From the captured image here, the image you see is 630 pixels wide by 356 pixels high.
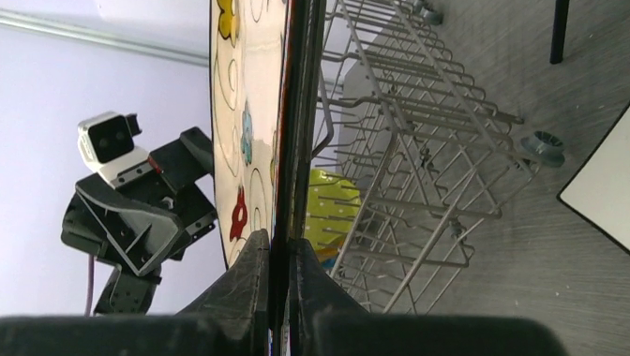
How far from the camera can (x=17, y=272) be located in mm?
829

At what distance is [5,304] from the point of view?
0.811 metres

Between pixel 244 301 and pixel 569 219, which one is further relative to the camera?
pixel 569 219

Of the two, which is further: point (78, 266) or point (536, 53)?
point (78, 266)

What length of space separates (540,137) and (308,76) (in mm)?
301

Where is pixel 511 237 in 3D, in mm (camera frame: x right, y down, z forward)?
(185, 57, 393)

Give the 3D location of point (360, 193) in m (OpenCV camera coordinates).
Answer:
(0.079, 0.028, 0.728)

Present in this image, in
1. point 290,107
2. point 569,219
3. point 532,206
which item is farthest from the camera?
point 532,206

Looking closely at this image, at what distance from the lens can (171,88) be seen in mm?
988

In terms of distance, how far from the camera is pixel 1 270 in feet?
2.702

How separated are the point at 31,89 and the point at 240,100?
0.989 metres

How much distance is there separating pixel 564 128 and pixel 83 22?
3.257 feet

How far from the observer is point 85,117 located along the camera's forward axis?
934mm

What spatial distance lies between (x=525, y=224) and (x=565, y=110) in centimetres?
10.5

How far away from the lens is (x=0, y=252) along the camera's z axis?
2.723 ft

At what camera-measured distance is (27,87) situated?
0.915 metres

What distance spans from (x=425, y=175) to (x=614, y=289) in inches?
11.62

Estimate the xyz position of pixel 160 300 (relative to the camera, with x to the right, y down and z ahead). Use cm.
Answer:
(-34.9, 27.6, 88.4)

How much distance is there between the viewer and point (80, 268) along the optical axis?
2.814ft

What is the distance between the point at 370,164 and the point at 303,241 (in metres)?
0.642

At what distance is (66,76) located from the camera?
0.939m

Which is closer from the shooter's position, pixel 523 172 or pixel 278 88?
pixel 278 88

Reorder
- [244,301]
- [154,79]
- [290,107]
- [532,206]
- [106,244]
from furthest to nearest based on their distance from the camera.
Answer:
1. [154,79]
2. [106,244]
3. [532,206]
4. [290,107]
5. [244,301]
